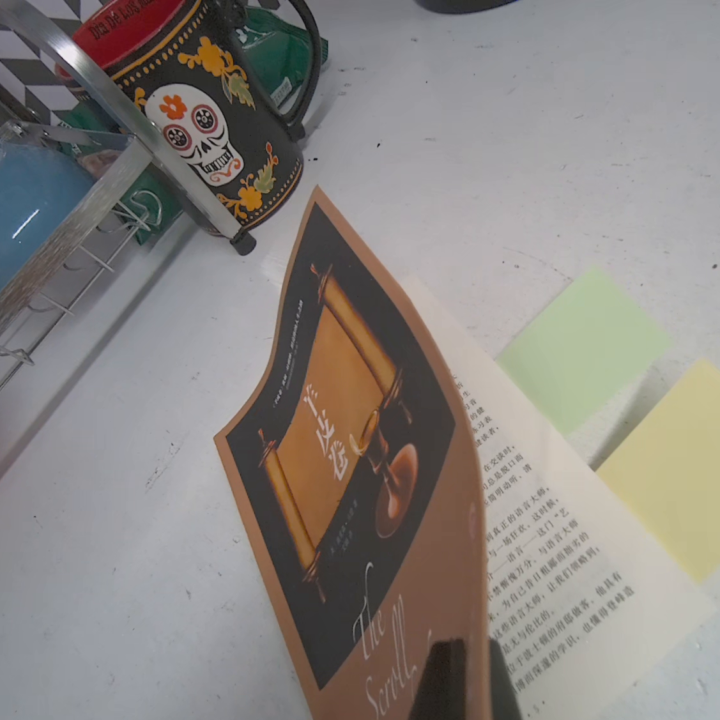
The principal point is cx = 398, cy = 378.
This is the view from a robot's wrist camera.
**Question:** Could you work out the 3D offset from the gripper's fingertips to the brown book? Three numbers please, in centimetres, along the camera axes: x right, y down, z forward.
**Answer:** [-3.1, -3.8, 9.7]

